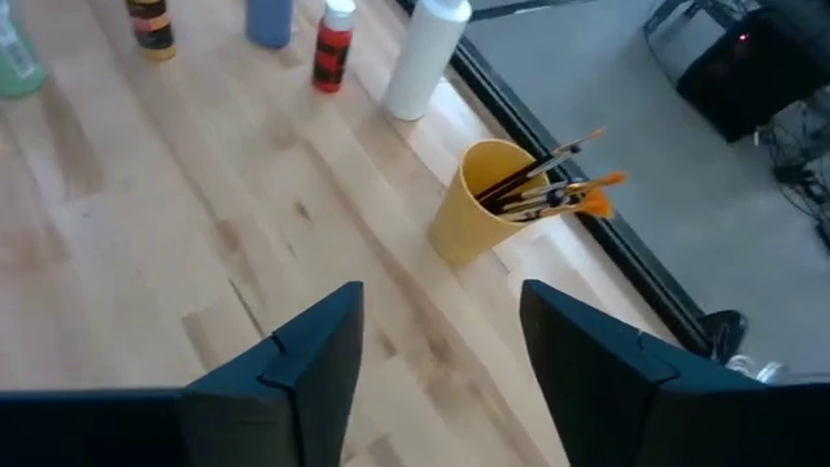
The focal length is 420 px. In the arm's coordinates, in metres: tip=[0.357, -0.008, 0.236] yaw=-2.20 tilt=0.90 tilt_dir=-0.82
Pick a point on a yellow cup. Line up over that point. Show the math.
Yellow cup: pixel (468, 231)
Where the gripper would land: (346, 412)
Gap right in the image ≈ 0.083 m
Gap up in the image ≈ 0.134 m
Image right, in the arm's axes = (cos(yaw), sin(yaw)) = (cos(-2.20), sin(-2.20)) = (-0.589, -0.808)
Image up, in the arm's axes = (-sin(yaw), cos(yaw)) = (0.808, -0.589)
Move = gap right * image right + gap up * image up = 0.083 * (-0.589, -0.808) + 0.134 * (0.808, -0.589) = (0.059, -0.146) m
Goal = tip + move = (0.357, -0.008) + (0.059, -0.146) = (0.416, -0.154) m
Length of the move = sqrt(0.059^2 + (-0.146)^2) = 0.157 m
Lined up already (within 0.02 m)? 0.157 >= 0.02, so no
